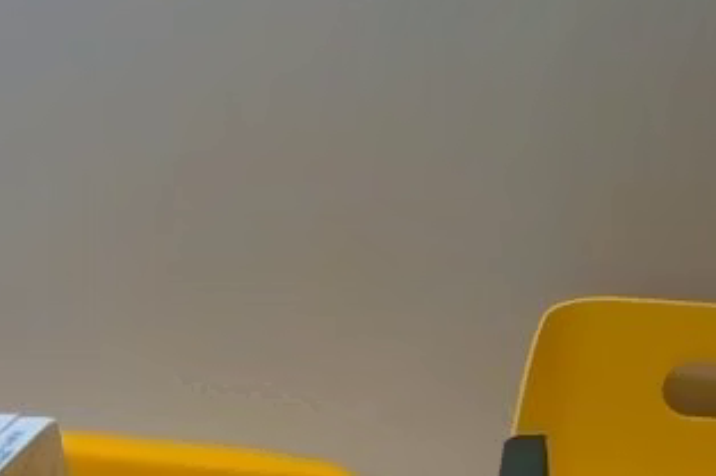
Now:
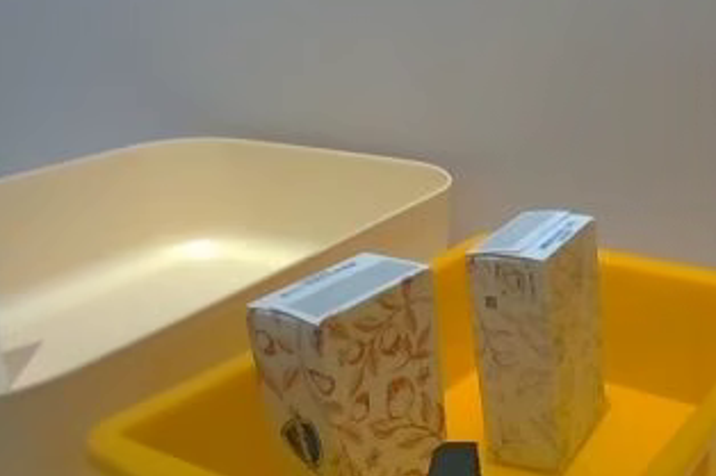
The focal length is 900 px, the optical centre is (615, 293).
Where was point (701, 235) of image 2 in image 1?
[239, 381]
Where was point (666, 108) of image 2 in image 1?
[177, 238]
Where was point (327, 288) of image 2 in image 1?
out of view
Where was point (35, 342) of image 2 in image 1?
out of view
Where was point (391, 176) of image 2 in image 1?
out of view
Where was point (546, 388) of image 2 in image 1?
out of view
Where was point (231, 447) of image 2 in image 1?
out of view
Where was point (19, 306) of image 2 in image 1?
out of view
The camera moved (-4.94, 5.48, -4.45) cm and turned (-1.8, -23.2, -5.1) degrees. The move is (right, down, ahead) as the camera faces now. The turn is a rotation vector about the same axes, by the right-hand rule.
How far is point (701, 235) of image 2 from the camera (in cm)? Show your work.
Match in image 1: (239, 381)
Lens distortion: small
With the camera's turn undone = (239, 381) rotated by (1.8, 23.2, 5.1) degrees = (619, 331)
Disparity in y = 331 - 235 = 96 px
Pixels from centre = 331 - 293 = 38 px
Depth = (focal length * move down - pixels from centre * move ahead) / disparity = (900 * 5.48 - 38 * (-4.45)) / 96 = (4932 - (-169.1)) / 96 = 5101.1 / 96 = 53.1 cm
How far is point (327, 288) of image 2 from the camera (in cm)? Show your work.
Match in image 1: out of view, so can't triangulate
Depth ~ 32.1 cm
